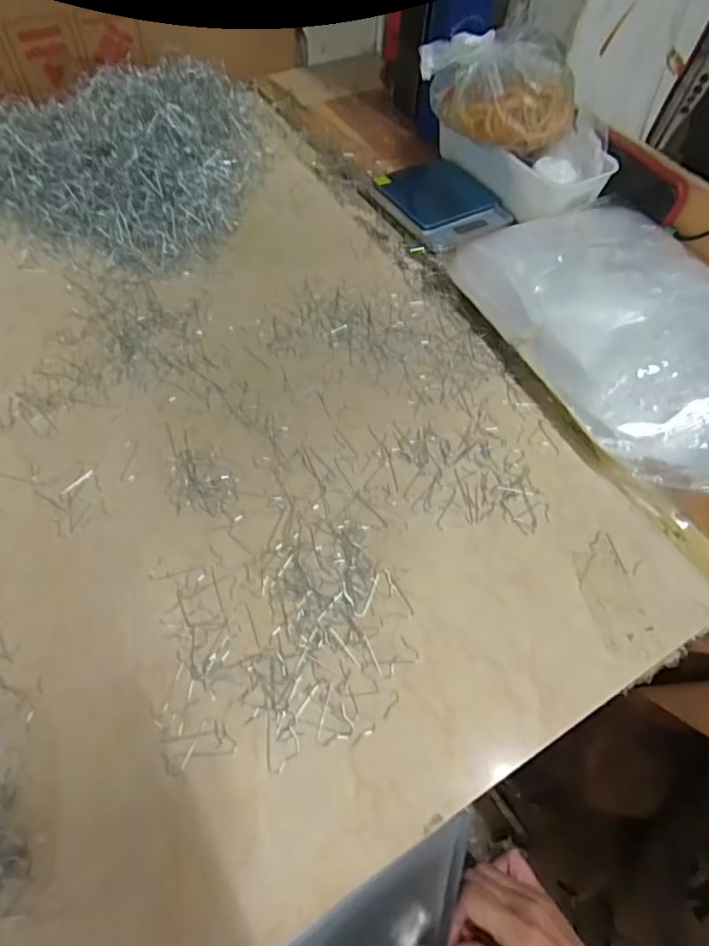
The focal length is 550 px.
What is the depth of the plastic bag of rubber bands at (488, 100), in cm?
53.8
